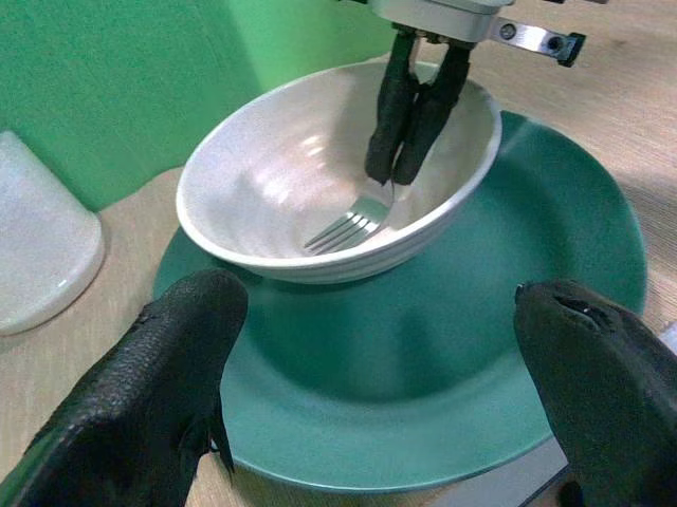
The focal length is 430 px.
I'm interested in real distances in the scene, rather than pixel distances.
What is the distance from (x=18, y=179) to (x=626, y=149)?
350 mm

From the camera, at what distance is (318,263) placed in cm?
15.8

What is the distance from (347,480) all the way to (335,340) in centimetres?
6.7

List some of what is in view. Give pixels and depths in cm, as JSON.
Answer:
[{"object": "fork", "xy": [354, 220], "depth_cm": 23.6}]

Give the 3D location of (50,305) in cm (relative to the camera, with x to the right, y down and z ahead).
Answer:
(-18.4, 3.3, 27.1)

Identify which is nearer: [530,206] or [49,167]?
[530,206]

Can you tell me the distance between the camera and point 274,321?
213 millimetres

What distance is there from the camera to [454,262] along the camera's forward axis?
0.212m

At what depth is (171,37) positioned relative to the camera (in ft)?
1.008

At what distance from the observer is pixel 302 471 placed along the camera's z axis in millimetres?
150

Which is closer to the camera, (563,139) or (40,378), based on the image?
(563,139)

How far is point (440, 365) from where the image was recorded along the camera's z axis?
0.180 metres

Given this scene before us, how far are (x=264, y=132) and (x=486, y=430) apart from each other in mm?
191

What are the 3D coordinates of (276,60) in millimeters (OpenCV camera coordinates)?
(-54, -160, 355)

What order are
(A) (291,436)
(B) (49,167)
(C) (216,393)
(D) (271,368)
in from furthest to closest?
1. (B) (49,167)
2. (D) (271,368)
3. (A) (291,436)
4. (C) (216,393)

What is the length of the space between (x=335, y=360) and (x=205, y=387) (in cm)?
11.9

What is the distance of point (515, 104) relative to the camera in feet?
0.951

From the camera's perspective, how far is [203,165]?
0.753ft
